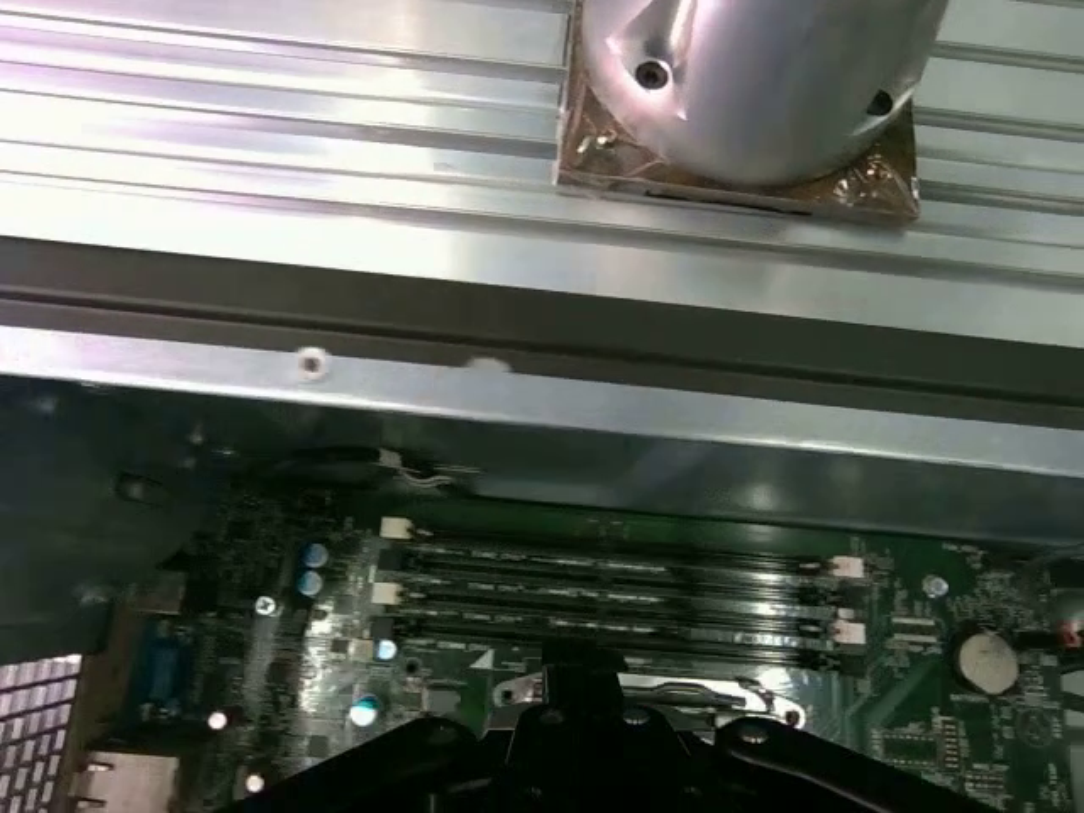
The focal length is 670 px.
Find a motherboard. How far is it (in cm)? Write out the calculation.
Position in the image: (341, 617)
Edges: (139, 650), (1050, 650)
Span in pixels = 1050 - 139 = 911 px
True span: about 30.7 cm
Distance = focal length * true span / span in pixels = 670 * 30.7 / 911 = 22.6 cm
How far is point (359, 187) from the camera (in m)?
0.281
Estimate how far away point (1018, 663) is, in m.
0.233
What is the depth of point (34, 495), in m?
0.119
